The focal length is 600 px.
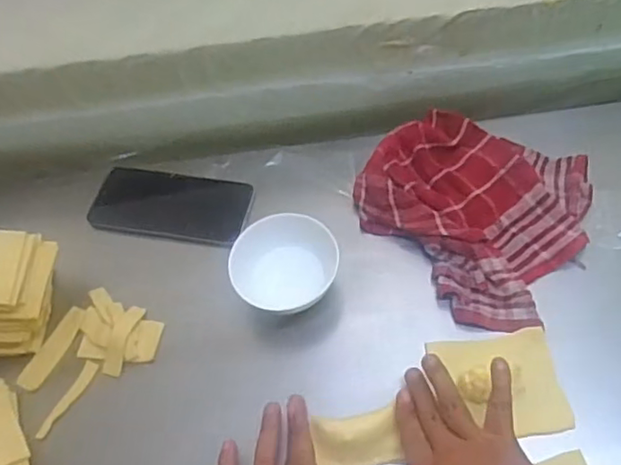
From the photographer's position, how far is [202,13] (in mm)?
573

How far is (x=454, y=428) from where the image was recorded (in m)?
0.462

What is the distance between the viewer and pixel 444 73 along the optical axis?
0.663m

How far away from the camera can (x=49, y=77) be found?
0.627 m

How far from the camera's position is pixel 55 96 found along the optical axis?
2.111ft

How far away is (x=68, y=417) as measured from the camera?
0.548 m

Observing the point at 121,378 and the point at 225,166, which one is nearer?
the point at 121,378

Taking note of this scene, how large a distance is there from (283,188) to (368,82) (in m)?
0.151

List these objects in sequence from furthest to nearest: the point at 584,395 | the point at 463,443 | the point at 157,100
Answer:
the point at 157,100, the point at 584,395, the point at 463,443

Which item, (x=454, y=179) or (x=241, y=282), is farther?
(x=454, y=179)

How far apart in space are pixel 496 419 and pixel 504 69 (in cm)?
39.8

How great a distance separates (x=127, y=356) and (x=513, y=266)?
1.243 ft

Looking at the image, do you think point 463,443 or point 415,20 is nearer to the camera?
point 463,443

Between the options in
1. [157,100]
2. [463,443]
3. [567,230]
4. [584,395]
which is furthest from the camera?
[157,100]

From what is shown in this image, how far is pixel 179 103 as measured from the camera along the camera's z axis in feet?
2.139

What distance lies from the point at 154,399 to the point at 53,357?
0.351 feet

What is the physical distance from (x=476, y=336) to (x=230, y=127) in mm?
349

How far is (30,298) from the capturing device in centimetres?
55.2

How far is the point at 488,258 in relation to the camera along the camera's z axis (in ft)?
1.869

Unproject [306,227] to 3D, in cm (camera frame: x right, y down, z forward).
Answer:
(-0.3, -0.5, 58.8)

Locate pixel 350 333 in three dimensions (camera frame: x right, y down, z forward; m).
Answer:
(0.039, 0.098, 0.582)

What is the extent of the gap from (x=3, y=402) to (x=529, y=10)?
24.71 inches

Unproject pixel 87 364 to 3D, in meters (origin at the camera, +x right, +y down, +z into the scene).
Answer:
(-0.205, 0.122, 0.574)
